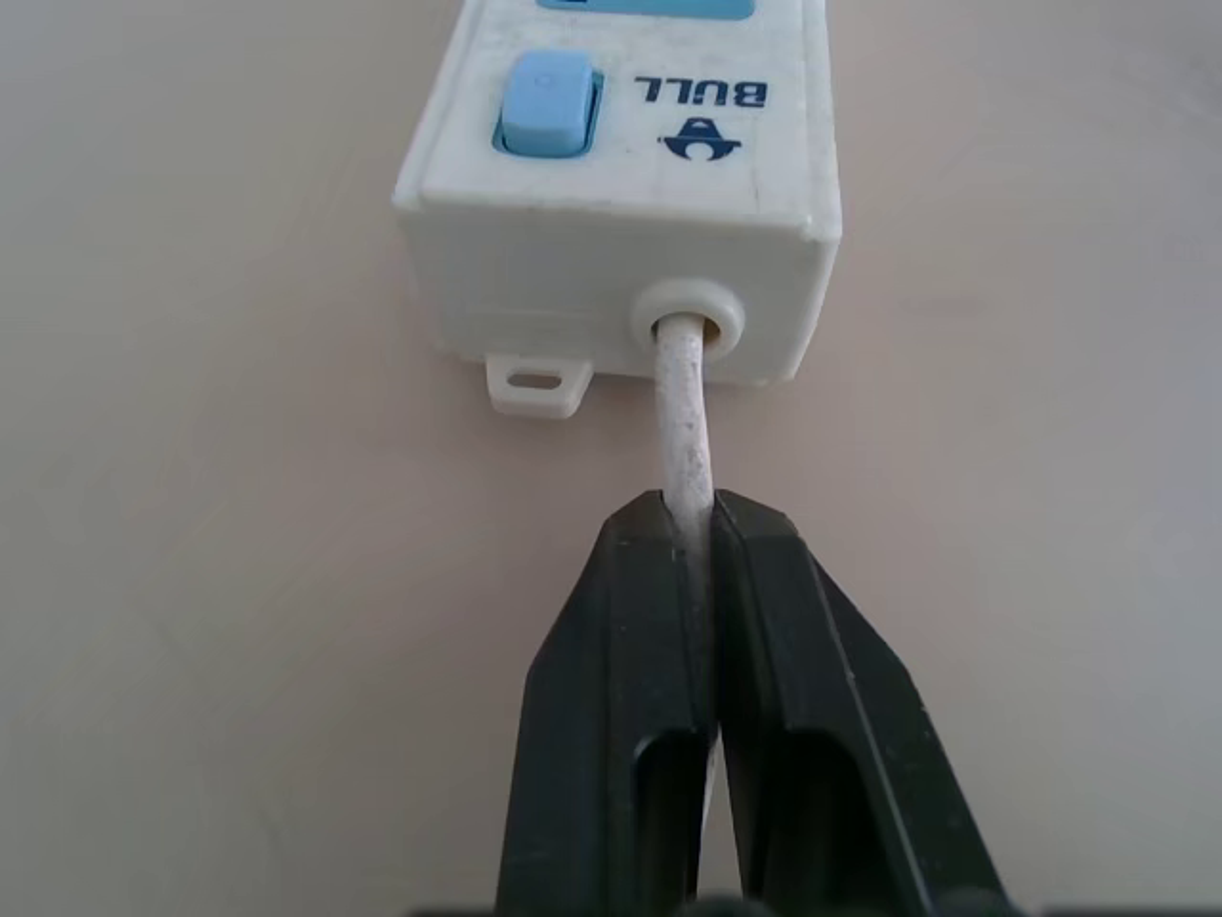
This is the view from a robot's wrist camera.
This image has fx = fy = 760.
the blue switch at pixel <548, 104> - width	13 millimetres
